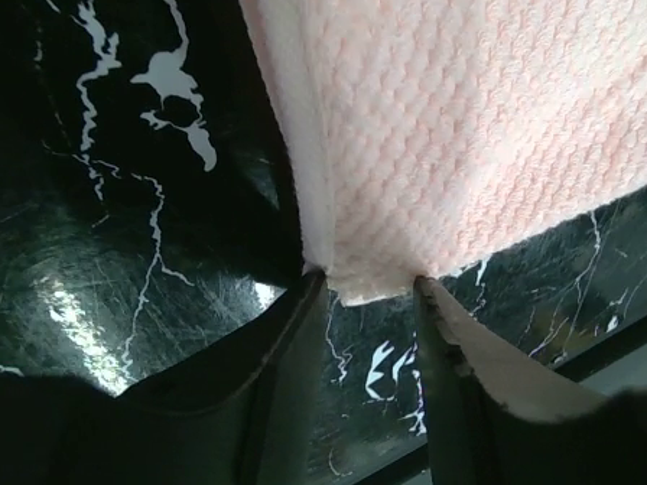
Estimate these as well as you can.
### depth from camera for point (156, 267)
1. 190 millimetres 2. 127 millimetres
2.

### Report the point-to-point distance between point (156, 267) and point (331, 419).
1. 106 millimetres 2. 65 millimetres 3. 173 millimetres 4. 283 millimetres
1.

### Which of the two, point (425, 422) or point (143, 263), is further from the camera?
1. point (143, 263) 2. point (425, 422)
2.

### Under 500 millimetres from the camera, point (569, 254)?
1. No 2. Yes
2.

